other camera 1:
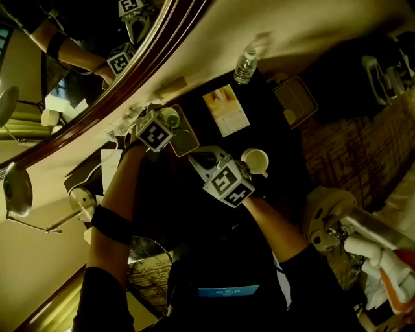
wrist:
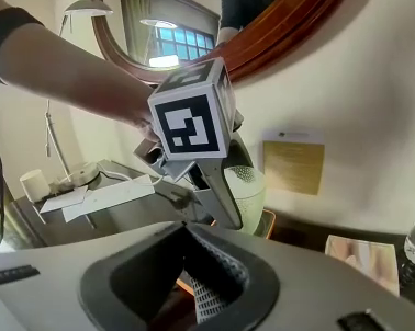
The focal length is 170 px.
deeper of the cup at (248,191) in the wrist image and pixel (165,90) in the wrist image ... The cup at (248,191) in the wrist image
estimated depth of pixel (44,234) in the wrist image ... 28.6 cm
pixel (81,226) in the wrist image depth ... 32.4 cm
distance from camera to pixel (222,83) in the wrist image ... 13.2 cm
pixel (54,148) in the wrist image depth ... 88.3 cm
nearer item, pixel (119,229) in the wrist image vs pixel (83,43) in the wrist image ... Pixel (119,229) in the wrist image
